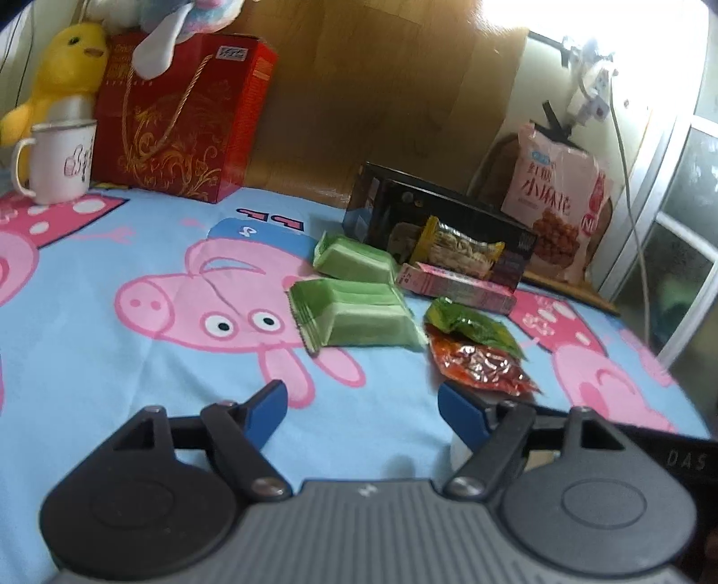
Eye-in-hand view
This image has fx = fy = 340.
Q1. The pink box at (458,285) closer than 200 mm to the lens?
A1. No.

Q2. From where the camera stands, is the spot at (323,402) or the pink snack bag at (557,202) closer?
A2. spot at (323,402)

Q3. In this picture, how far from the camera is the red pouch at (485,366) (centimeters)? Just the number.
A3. 21.9

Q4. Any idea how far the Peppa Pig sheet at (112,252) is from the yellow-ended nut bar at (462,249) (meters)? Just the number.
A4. 0.306

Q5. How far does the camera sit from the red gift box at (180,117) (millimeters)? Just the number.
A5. 280

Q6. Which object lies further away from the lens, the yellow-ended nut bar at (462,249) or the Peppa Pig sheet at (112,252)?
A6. yellow-ended nut bar

